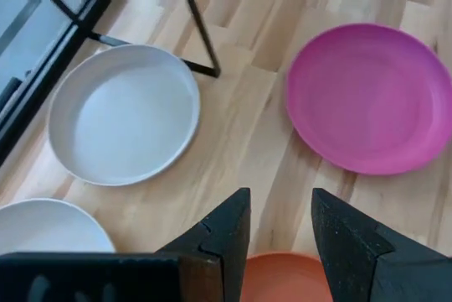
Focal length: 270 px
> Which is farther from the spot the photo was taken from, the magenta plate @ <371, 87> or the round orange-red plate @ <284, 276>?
magenta plate
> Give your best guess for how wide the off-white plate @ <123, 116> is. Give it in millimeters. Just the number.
186
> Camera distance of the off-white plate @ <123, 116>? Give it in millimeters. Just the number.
345
